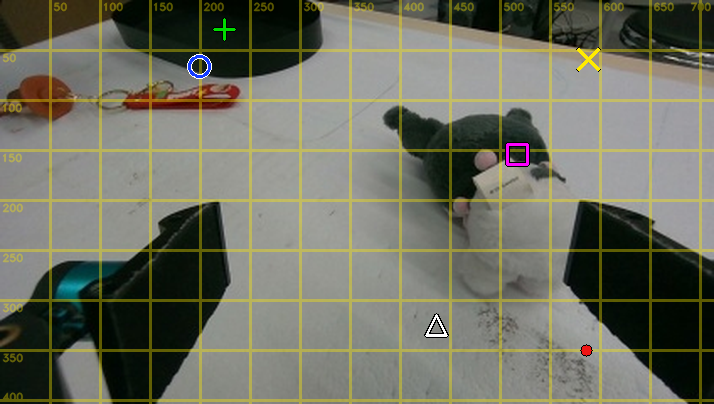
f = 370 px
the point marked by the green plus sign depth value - 46 cm.
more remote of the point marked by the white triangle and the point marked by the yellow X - The point marked by the yellow X.
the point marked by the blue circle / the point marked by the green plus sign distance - 12 cm.
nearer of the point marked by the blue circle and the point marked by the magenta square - The point marked by the magenta square.
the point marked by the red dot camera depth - 15 cm.
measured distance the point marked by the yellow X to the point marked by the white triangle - 33 cm.
